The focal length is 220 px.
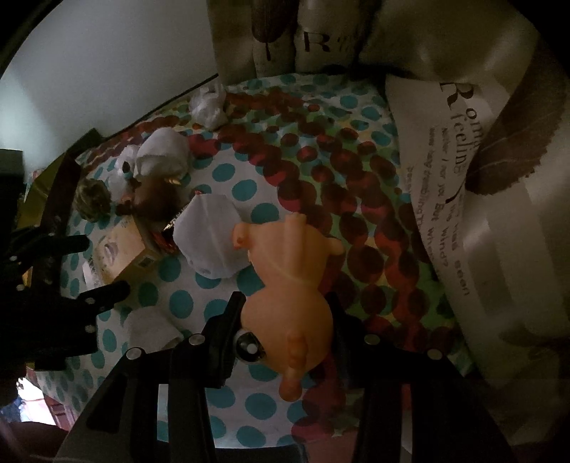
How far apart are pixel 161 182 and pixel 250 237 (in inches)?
5.11

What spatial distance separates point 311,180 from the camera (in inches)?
7.72

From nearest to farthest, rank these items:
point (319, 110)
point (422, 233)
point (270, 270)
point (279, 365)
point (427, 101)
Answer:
point (279, 365)
point (270, 270)
point (422, 233)
point (427, 101)
point (319, 110)

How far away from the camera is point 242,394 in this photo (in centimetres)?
13.7

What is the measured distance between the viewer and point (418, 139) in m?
0.182

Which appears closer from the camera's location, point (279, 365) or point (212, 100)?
point (279, 365)

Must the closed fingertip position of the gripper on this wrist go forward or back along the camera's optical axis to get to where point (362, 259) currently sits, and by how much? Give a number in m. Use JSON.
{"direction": "forward", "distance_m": 0.039}

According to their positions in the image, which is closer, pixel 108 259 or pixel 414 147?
pixel 108 259

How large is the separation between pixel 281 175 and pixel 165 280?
144mm

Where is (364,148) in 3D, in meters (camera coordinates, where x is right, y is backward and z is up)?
(0.087, -0.209, 0.101)

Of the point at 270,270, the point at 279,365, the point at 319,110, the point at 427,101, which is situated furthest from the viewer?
the point at 319,110

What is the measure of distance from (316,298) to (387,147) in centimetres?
20.1

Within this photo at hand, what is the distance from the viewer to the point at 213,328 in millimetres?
86

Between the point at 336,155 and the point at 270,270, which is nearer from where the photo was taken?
the point at 270,270

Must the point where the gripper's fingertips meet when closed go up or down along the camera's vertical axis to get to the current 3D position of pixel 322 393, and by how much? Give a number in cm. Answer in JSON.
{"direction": "down", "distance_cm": 7.6}

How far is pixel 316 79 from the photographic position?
26.7cm

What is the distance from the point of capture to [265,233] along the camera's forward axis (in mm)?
108

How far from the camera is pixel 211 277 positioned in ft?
0.521

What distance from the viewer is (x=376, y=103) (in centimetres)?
23.3

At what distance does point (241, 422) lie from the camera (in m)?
0.127

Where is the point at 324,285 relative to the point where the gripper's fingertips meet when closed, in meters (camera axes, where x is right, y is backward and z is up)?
(0.030, -0.033, 0.004)

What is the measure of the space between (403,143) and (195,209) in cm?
21.5

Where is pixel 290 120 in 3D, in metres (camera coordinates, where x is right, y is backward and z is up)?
(0.007, -0.230, 0.143)

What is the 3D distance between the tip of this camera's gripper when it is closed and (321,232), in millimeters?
72

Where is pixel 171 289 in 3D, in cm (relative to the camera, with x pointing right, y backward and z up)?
(-9.8, -16.9, -4.1)

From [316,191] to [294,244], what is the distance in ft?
0.341

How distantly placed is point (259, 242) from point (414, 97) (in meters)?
0.263
